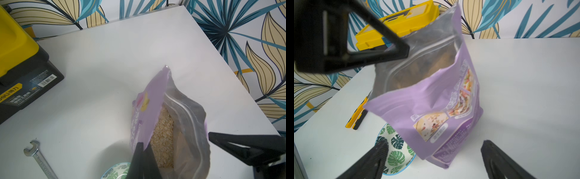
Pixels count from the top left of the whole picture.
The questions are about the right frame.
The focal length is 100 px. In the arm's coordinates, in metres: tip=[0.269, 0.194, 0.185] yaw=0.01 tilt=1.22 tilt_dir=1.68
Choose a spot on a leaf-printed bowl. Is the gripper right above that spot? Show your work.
Leaf-printed bowl: pixel (394, 148)
Where the gripper would land: (456, 169)
Offset right in the picture: about -0.156 m
Offset up in the picture: about 0.042 m
Picture right, in the arm's axes = (cos(yaw), sin(yaw)) = (cos(0.01), sin(0.01)) = (1.000, 0.010)
Picture up, in the arm's axes = (-sin(yaw), cos(yaw)) = (-0.010, 1.000)
Move = offset right * picture right + offset up * picture up = -0.156 * (1.000, 0.010) + 0.042 * (-0.010, 1.000) = (-0.156, 0.040) m
Target = tip + move = (0.269, 0.194) + (-0.156, 0.040) = (0.113, 0.234) m
Distance to move = sqrt((-0.156)^2 + 0.040^2) = 0.161 m
Lined up (within 0.02 m)? 0.161 >= 0.02, so no
